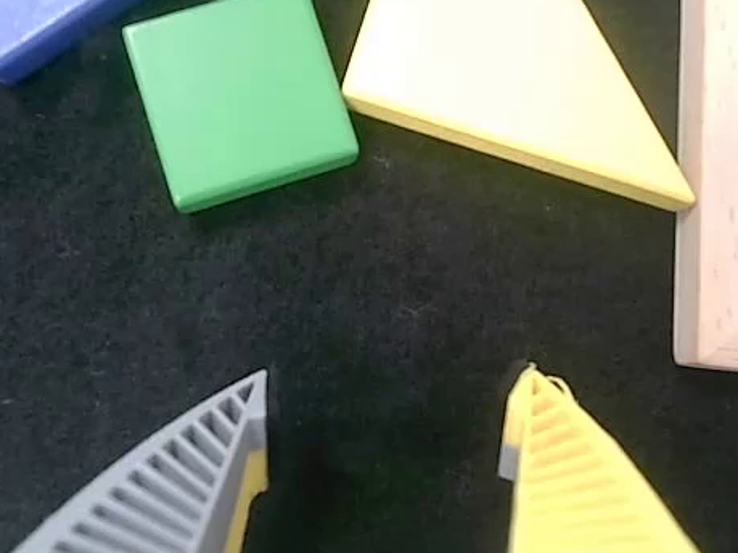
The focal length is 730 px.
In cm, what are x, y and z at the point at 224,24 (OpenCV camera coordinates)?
(-2.6, -4.5, 13.1)

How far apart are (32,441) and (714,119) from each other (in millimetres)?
139

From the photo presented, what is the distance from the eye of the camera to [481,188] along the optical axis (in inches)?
5.60

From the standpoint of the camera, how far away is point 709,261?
139 millimetres

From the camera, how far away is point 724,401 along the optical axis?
141 millimetres

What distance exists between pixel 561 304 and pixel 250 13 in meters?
0.079

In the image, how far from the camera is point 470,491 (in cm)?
13.4

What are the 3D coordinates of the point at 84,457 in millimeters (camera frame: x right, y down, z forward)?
(-51, 33, 129)

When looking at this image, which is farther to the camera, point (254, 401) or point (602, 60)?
point (602, 60)

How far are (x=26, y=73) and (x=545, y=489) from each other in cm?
11.7

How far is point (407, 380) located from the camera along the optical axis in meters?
0.136

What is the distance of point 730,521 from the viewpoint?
0.455 ft

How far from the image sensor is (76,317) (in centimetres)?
13.2

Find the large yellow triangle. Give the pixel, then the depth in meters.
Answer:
(497,53), 0.141 meters

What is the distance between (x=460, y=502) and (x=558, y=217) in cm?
5.6

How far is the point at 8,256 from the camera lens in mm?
132
